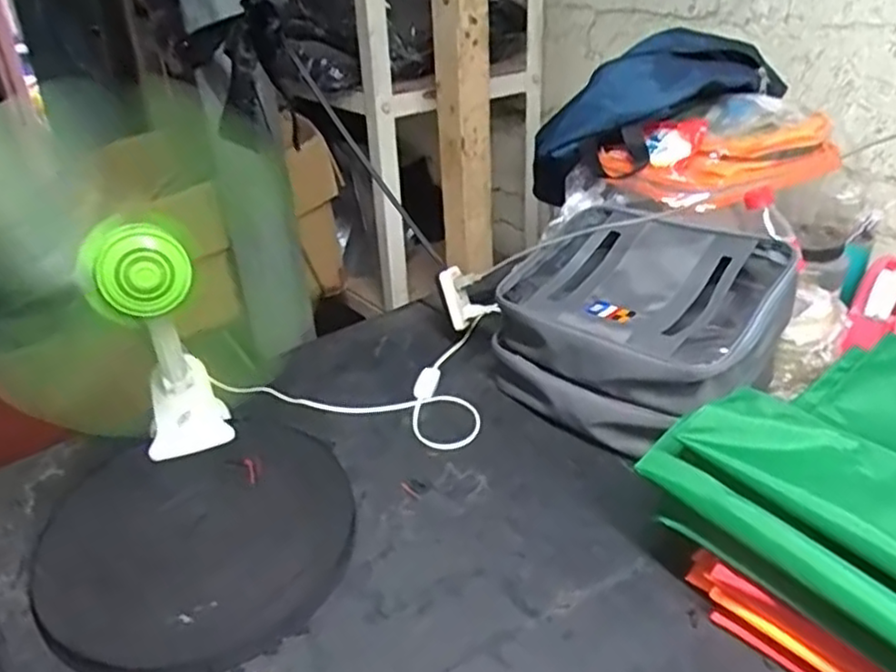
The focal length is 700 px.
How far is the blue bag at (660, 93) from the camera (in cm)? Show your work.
Endpoints: (532, 193), (777, 72)
Physical span: about 36.4 cm
Span in pixels = sqrt((777 - 532)^2 + (193 - 72)^2) = 273 px
Distance = focal length * physical span / span in pixels = 700 * 36.4 / 273 = 93.3 cm
